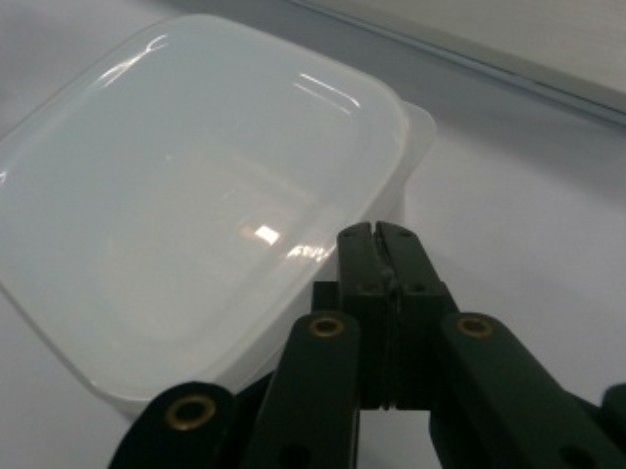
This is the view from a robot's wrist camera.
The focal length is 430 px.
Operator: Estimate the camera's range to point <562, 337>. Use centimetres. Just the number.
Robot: 14.2
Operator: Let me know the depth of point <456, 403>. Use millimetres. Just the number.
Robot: 65
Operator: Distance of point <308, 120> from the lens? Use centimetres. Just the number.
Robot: 21.1
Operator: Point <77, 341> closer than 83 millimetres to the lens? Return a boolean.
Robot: False
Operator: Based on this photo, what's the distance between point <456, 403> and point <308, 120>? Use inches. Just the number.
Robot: 6.7
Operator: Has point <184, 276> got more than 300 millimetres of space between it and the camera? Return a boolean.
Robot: False
